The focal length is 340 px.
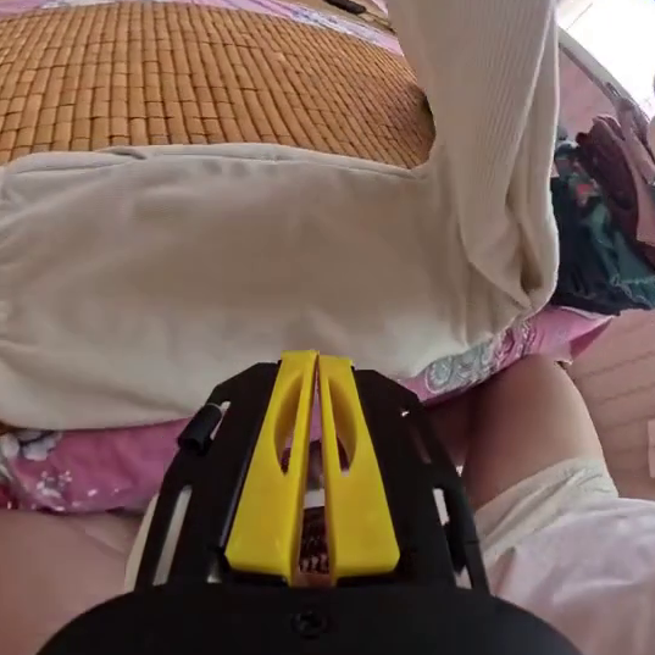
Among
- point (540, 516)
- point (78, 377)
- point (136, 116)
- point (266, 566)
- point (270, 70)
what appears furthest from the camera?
point (270, 70)

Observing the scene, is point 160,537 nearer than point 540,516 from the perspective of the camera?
Yes

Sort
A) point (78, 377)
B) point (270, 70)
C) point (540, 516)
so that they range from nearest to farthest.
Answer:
point (78, 377) → point (540, 516) → point (270, 70)

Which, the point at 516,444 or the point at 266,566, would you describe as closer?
the point at 266,566

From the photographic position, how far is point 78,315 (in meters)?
0.241

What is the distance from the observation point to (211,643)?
0.038 m

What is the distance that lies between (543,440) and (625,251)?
45.7cm

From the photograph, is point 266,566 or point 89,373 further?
point 89,373

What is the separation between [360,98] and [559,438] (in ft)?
2.499

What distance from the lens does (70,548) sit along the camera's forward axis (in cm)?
22.7

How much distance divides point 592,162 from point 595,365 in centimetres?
145.0

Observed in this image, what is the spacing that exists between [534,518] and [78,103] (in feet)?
2.732

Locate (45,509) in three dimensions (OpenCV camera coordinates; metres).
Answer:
(-0.279, 0.173, 0.238)

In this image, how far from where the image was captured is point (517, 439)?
42.9 cm

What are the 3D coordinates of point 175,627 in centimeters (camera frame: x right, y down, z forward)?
(-2.5, 4.8, 3.9)

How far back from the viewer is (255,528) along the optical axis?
0.062 metres

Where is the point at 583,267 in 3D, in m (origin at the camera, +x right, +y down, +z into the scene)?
(0.537, -0.133, 0.598)

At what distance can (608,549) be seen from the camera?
0.227 m

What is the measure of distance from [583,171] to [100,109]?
0.929m

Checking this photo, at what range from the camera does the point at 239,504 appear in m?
0.067

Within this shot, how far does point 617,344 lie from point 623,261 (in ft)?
4.264

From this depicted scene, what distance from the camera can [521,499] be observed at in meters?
0.337

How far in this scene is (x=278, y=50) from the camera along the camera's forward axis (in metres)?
0.638
